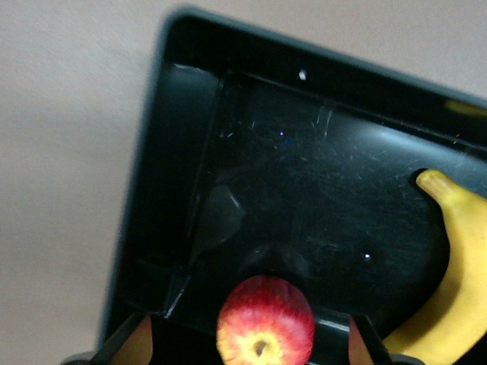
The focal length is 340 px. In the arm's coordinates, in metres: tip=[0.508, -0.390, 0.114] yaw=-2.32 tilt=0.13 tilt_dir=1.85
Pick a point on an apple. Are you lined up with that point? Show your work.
Apple: at (265, 323)
Where the gripper would land: (268, 252)
Gap right in the image ≈ 0.003 m
Gap up in the image ≈ -0.026 m
Image right, in the arm's axes = (cos(yaw), sin(yaw)) = (cos(-2.32), sin(-2.32)) = (-0.681, -0.732)
Image up, in the arm's axes = (-sin(yaw), cos(yaw)) = (0.732, -0.681)
Move = gap right × image right + gap up × image up = 0.003 × (-0.681, -0.732) + (-0.026) × (0.732, -0.681) = (-0.021, 0.016) m
Target = tip + move = (0.508, -0.390) + (-0.021, 0.016) = (0.487, -0.374) m
Length of the move = √((-0.021)² + 0.016²) = 0.026 m
Lined up (within 0.02 m)? 0.026 ≥ 0.02, so no
